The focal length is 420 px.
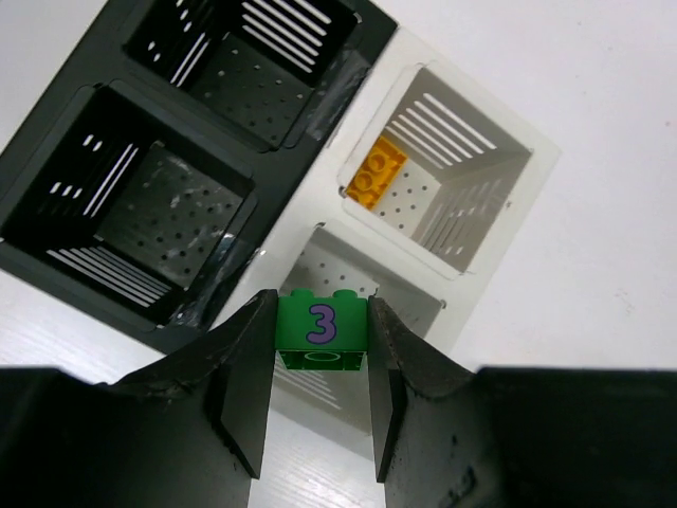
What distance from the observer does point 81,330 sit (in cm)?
28.9

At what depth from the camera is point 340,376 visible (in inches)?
10.62

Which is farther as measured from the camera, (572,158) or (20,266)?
(572,158)

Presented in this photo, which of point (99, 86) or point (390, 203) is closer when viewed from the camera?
point (99, 86)

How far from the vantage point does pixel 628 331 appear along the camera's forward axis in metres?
0.388

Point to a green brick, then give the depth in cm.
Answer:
(322, 323), 14.5 cm

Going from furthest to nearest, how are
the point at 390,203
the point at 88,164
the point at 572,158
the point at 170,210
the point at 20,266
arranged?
the point at 572,158 > the point at 390,203 > the point at 170,210 > the point at 88,164 > the point at 20,266

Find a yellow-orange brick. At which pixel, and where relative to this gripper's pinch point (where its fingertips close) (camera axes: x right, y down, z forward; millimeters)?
(376, 176), offset (32, -73, 140)

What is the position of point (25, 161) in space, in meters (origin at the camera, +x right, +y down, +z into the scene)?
(-0.125, -0.039, 0.165)

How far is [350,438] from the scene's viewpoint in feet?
0.649

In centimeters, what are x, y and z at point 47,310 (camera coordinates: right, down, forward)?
(-20.1, 3.6, 28.4)

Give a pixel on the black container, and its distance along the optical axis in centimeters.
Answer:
(102, 176), 22.5 centimeters

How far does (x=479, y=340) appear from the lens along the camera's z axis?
0.355 metres

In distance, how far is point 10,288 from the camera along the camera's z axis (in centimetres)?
27.9

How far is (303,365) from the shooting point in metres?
0.160

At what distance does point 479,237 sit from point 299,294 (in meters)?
0.111

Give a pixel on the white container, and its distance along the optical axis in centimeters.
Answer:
(496, 169), 24.1 centimeters

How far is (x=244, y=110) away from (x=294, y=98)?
0.117 feet

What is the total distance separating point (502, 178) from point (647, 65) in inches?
11.27

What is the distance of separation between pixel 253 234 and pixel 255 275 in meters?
0.018

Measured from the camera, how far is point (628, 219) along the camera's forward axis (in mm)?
384
